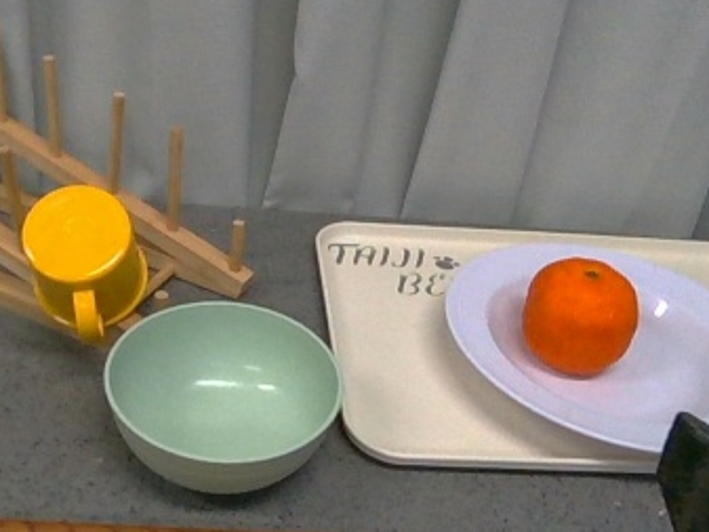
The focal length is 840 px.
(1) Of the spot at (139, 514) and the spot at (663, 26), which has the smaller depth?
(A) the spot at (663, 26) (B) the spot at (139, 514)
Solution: B
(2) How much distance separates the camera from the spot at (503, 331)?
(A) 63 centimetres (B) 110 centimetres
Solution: A
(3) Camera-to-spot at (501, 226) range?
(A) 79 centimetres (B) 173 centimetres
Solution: A
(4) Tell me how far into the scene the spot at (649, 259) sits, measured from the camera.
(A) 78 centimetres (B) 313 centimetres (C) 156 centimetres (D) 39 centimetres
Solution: A
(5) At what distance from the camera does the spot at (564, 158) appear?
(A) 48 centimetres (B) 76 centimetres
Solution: B
